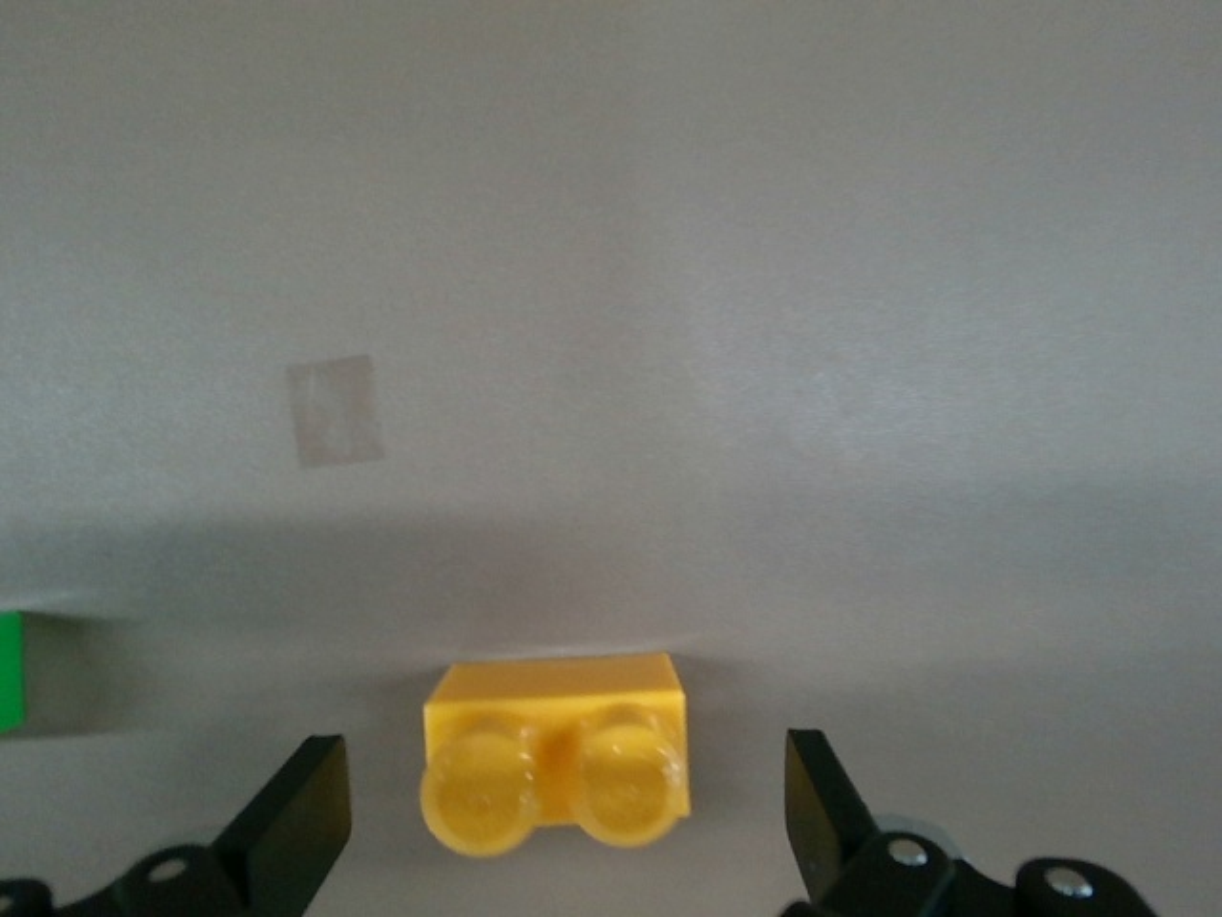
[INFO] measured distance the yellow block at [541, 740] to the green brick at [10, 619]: 5.8 inches
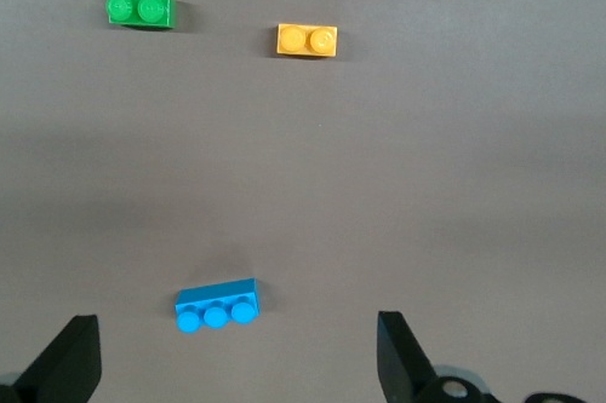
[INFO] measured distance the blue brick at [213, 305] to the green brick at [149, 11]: 13.3 inches
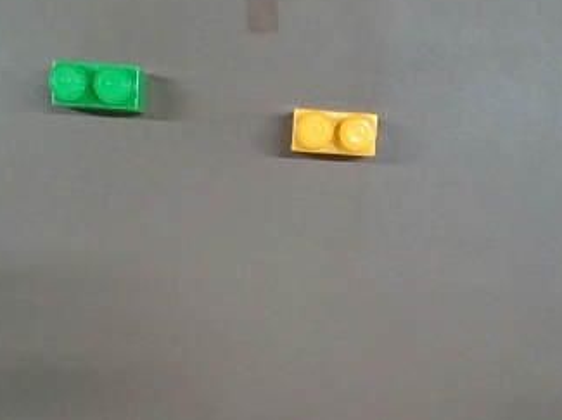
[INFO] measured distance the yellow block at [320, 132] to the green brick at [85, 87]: 6.8 inches
